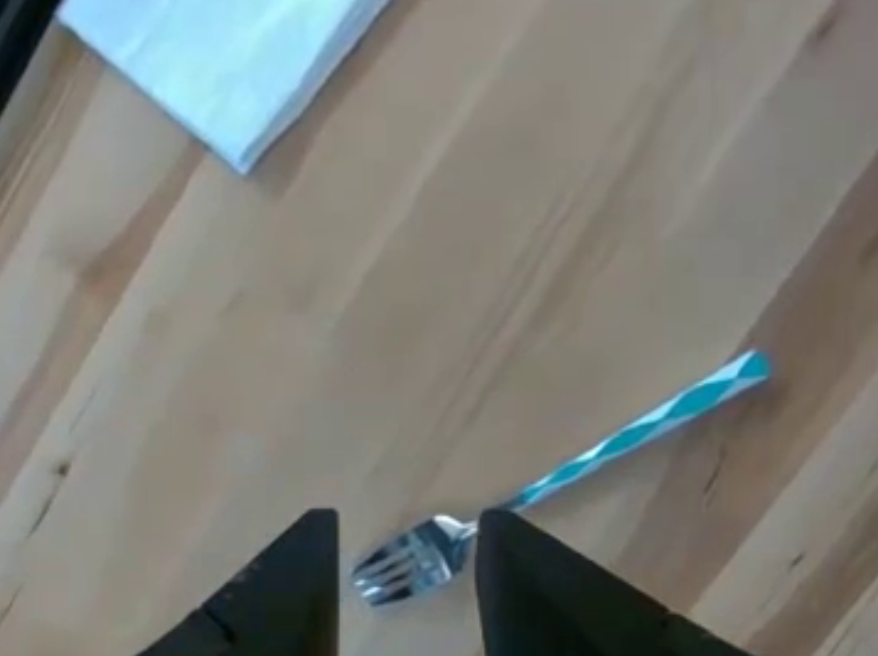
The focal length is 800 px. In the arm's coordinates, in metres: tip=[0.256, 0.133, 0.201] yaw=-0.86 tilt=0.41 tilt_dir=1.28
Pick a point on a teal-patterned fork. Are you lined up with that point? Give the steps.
Teal-patterned fork: at (424, 556)
Going straight down, the gripper lands at: (501, 456)
Offset right in the picture ~ -0.030 m
Offset up in the picture ~ -0.040 m
Picture right, in the arm's axes = (cos(yaw), sin(yaw)) = (cos(-0.86), sin(-0.86)) = (0.652, -0.758)
Picture up, in the arm's axes = (-sin(yaw), cos(yaw)) = (0.758, 0.652)
Move = offset right * picture right + offset up * picture up = -0.030 * (0.652, -0.758) + (-0.040) * (0.758, 0.652) = (-0.050, -0.003) m
New position = tip + move = (0.256, 0.133) + (-0.050, -0.003) = (0.206, 0.130) m
Length of the move = sqrt((-0.050)**2 + (-0.003)**2) = 0.050 m
Lined up (within 0.02 m)? 0.050 >= 0.02, so no
